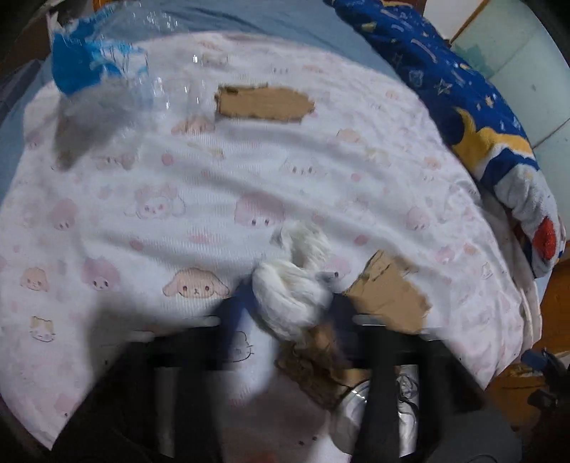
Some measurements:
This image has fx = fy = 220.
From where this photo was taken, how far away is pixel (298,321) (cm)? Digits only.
9.8

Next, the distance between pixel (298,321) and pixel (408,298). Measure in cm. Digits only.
9.6

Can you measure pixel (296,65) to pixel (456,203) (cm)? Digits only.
26.8

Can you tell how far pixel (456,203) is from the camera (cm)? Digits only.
21.9

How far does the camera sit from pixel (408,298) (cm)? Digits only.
13.9

